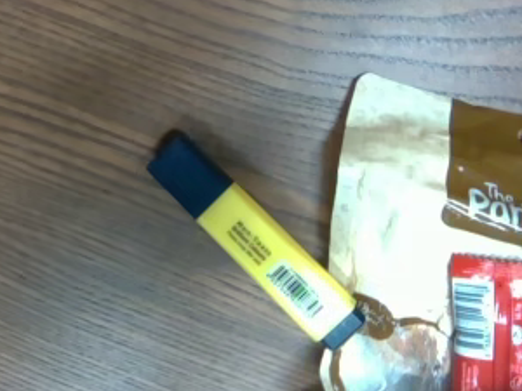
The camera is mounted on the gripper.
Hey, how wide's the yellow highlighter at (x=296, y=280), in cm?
2.4 centimeters.
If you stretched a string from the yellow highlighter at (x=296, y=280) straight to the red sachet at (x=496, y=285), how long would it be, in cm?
8.2 centimeters.
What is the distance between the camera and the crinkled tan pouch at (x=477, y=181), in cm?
23.0 centimeters.
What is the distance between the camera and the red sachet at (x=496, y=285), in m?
0.231 meters.
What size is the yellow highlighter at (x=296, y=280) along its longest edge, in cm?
12.0 centimeters.
